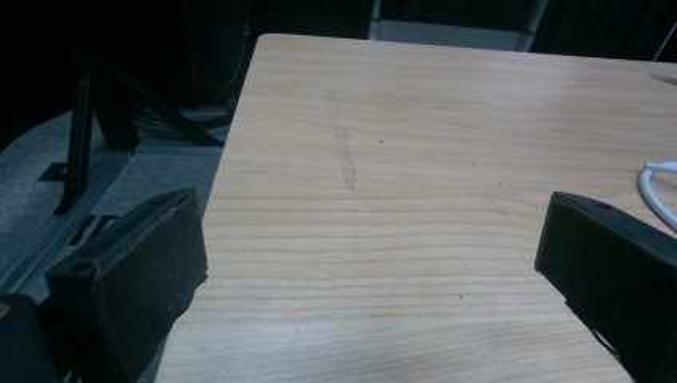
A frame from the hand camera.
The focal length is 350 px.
Give me the direct distance from the spot at pixel (459, 337) to the spot at pixel (318, 161).
Options: 23.2 cm | 34.2 cm | 50.2 cm | 15.8 cm
15.8 cm
The spot at pixel (82, 150) and the spot at pixel (599, 144): distance?
Options: 196.7 cm | 122.2 cm
122.2 cm
Let me know the depth of the spot at pixel (599, 144).
Options: 32.4 cm | 15.4 cm
32.4 cm
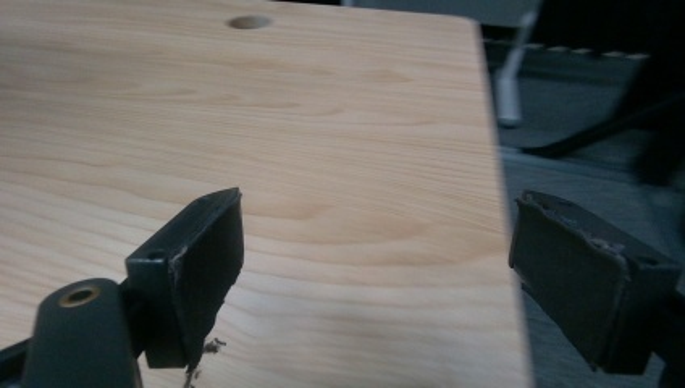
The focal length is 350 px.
Give me the direct distance from the spot at pixel (175, 143) to the spot at pixel (622, 165).
Options: 78.6 cm | 45.0 cm | 137.4 cm
137.4 cm
The spot at pixel (231, 168) and the spot at pixel (18, 25): distance?
Options: 215.3 cm | 69.1 cm | 39.2 cm | 122.0 cm
39.2 cm
Let me know the depth of the spot at pixel (622, 165).
Options: 232.9 cm | 162.9 cm | 113.9 cm | 79.7 cm
113.9 cm
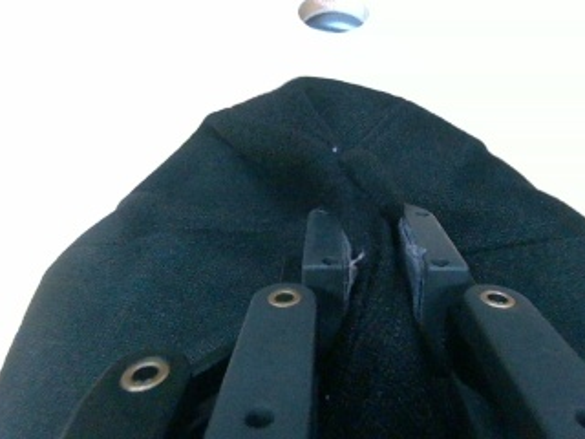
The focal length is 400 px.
Give me the direct distance from the spot at pixel (31, 374) to the spot at pixel (212, 123).
Options: 11.2 cm | 4.9 cm | 7.5 cm | 16.9 cm
11.2 cm
The spot at pixel (256, 105) and the spot at pixel (531, 154): distance?
Options: 50.0 cm | 8.0 cm | 27.1 cm | 14.7 cm
14.7 cm
Let me know the depth of the spot at pixel (31, 374).
Options: 10.4 cm | 20.1 cm
10.4 cm
